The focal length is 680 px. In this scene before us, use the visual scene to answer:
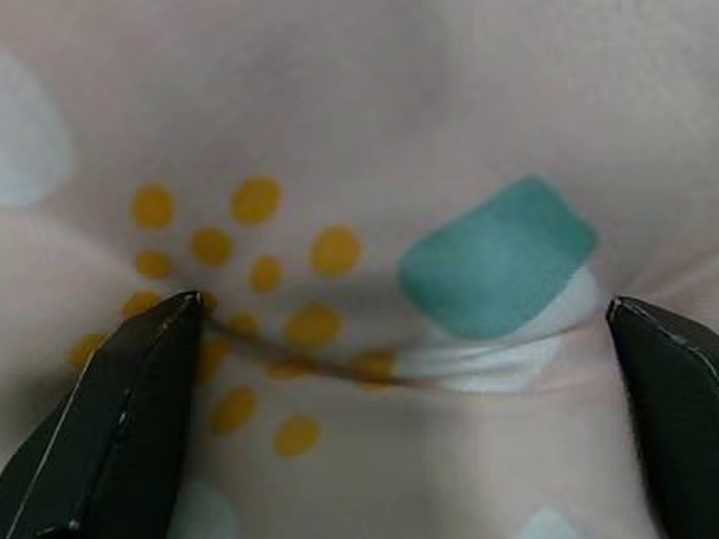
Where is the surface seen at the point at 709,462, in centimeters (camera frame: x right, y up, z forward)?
(4.2, -2.3, 8.2)

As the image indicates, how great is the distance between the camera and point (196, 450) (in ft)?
0.324

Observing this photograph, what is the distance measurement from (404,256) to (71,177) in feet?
0.150

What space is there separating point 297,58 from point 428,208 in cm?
2.5

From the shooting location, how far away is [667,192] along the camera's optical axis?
0.084 metres

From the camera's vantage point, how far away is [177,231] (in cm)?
9.7

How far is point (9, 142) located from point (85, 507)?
49mm

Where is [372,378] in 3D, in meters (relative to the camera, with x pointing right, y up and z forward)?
(0.002, -0.015, 0.099)

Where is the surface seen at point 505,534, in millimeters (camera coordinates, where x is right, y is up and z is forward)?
(21, -38, 100)

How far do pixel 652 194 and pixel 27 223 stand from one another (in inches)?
3.24

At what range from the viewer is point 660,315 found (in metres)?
0.087

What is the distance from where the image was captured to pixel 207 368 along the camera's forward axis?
0.101 metres

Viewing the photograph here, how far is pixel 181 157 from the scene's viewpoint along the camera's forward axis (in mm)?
89

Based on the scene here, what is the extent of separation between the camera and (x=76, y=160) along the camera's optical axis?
0.290 ft

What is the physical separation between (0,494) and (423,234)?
0.059m

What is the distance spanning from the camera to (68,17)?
80 millimetres

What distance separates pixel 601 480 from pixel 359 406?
38 millimetres

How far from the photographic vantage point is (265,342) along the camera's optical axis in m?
0.100

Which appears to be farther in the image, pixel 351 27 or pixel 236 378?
pixel 236 378
